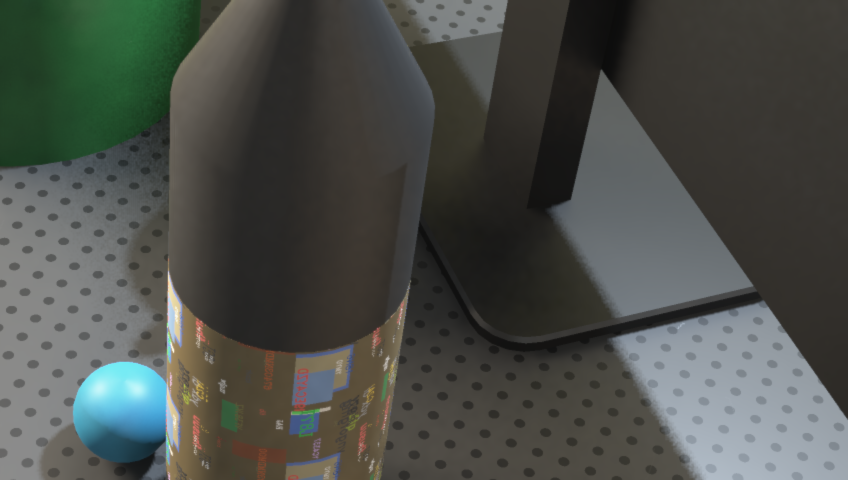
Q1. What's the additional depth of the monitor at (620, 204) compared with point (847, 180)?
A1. Roughly 23.1 cm

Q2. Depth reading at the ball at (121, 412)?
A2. Roughly 73.8 cm

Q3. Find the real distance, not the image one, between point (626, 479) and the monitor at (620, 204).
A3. Roughly 16.8 cm

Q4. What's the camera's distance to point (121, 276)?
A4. Roughly 84.4 cm

